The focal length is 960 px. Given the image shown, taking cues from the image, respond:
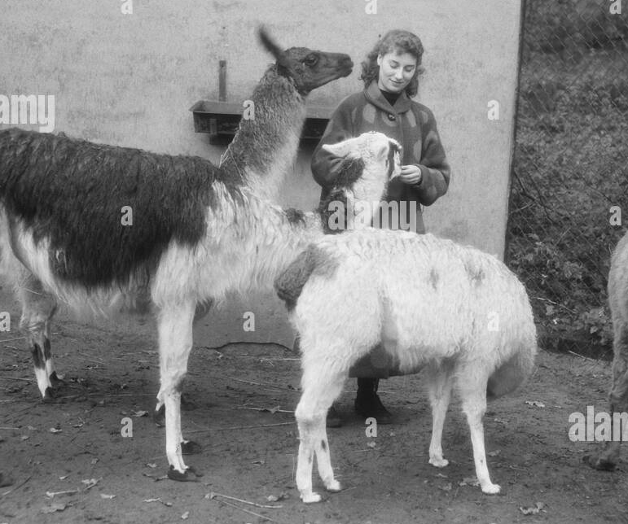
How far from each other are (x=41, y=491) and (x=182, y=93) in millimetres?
3073

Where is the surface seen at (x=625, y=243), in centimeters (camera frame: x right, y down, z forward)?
(144, -8, 436)

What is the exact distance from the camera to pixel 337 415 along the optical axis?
526cm

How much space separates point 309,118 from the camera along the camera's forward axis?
6.01 meters

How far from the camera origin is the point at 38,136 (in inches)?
178

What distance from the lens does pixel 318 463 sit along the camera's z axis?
14.1 ft

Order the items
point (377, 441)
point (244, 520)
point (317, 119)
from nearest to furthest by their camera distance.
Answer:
point (244, 520)
point (377, 441)
point (317, 119)

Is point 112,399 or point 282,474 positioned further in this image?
point 112,399

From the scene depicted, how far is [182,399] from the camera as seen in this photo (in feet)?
18.5

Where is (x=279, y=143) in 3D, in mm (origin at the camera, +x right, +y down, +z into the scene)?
(-174, -609, 4956)

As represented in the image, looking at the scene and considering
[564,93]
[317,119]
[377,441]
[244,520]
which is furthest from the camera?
[564,93]

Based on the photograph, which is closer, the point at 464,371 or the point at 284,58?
the point at 464,371

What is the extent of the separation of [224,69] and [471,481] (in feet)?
10.7

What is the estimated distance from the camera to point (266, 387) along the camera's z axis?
5.93m

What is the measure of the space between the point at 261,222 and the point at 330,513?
56.4 inches

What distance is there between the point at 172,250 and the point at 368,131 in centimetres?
115

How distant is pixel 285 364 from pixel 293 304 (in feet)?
7.64

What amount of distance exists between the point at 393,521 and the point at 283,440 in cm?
111

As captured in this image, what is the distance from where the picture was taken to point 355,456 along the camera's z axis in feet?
15.6

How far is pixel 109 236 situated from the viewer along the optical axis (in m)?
4.43

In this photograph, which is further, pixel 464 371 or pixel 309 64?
pixel 309 64

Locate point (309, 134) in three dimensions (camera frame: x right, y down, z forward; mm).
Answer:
(-30, -824, 6222)

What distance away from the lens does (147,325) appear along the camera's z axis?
6.76 metres
